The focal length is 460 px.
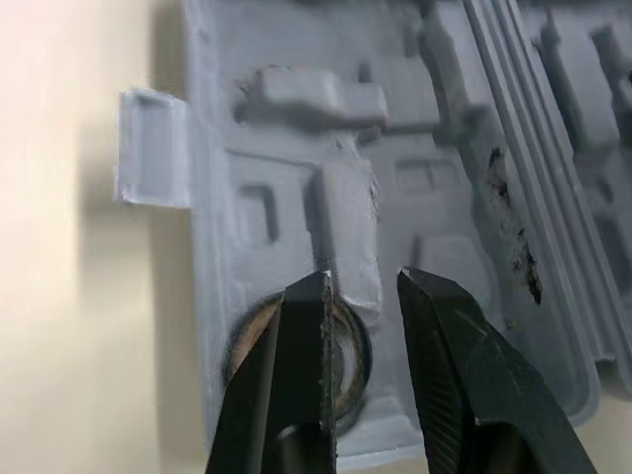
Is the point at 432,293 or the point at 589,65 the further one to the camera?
the point at 589,65

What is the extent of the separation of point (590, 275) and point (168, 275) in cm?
13.6

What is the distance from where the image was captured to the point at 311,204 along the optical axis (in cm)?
15.2

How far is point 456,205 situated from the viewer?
161 millimetres

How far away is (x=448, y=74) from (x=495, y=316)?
0.307ft

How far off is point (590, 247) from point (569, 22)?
10.8 cm

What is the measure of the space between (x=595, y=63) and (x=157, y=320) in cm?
19.7

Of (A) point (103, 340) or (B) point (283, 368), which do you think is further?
(A) point (103, 340)

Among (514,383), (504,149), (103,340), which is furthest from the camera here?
(504,149)

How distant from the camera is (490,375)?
0.210ft

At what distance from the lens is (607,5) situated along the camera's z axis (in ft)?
0.680

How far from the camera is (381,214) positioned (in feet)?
0.509

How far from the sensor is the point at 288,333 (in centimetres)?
7.5

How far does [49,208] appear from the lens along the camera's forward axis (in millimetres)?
145

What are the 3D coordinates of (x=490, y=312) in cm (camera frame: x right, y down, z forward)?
(5.8, 2.5, 15.0)

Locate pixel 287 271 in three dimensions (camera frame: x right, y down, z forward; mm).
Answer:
(-9, 11, 141)

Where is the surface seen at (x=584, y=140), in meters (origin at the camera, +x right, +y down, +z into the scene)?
(0.103, -0.037, 0.174)

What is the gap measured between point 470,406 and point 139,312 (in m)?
0.107

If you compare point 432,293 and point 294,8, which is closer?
point 432,293

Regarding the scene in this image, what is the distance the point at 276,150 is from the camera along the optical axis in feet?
0.514

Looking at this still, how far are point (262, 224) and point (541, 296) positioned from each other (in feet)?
0.310

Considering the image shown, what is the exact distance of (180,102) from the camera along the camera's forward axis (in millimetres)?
147

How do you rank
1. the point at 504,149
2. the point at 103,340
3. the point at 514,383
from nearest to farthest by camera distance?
the point at 514,383
the point at 103,340
the point at 504,149
